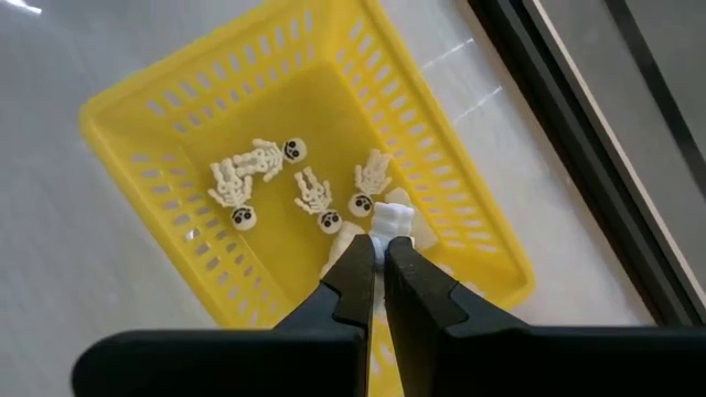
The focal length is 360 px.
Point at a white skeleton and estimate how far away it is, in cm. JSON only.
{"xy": [314, 202], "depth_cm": 17.7}
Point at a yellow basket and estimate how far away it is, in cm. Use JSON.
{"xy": [302, 72], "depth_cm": 17.9}
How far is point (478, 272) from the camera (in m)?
0.17
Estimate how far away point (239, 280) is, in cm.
15.5
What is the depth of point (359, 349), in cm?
3.5
